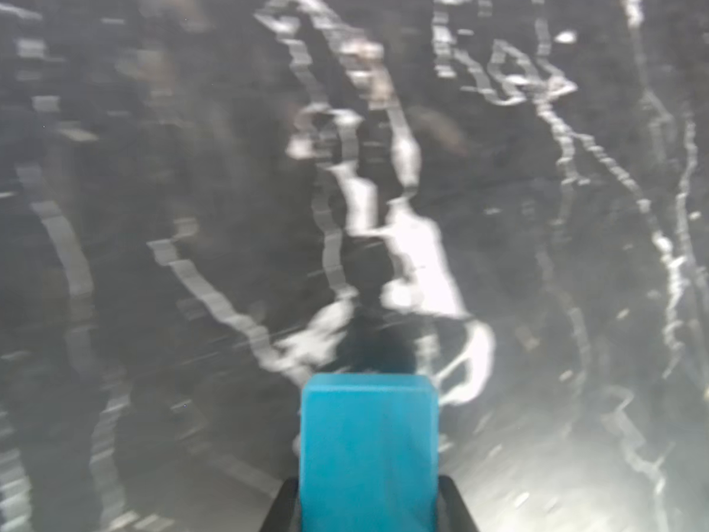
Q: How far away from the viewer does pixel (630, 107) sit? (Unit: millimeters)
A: About 98 millimeters from the camera.
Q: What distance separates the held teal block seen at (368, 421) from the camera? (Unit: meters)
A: About 0.080 meters from the camera.
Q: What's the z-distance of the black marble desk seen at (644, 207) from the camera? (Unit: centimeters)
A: Close to 9.9 centimeters.
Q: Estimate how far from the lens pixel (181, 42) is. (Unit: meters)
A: 0.104 meters or so.
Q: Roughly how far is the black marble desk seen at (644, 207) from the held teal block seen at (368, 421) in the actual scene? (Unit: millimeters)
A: Close to 86 millimeters.
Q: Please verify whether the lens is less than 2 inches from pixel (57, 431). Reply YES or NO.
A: NO
